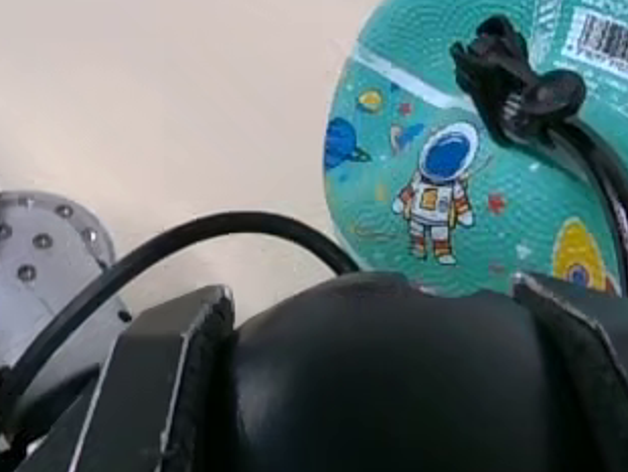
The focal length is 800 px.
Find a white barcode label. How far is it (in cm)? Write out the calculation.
Pixel: (602, 41)
Opposite edges: (600, 68), (618, 21)
Size in pixels = sqrt((618 - 600)^2 + (68 - 21)^2) = 50 px
Actual size: about 1.4 cm
Depth = focal length * actual size / size in pixels = 800 * 1.4 / 50 = 22.4 cm
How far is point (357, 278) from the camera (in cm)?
9.4
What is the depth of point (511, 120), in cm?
21.7
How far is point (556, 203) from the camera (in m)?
0.224
